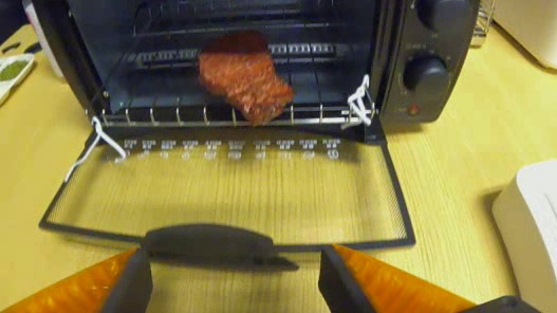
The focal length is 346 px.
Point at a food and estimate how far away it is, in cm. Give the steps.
Position in the image: (244, 77)
Edge pixels: (215, 95), (274, 64)
Apparent size = sqrt((274 - 215)^2 + (95 - 64)^2) = 67 px
Actual size: about 5.2 cm
Distance = focal length * actual size / apparent size = 346 * 5.2 / 67 = 26.9 cm
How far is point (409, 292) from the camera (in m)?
0.095
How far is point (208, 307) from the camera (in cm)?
19.8
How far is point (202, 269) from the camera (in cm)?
22.1
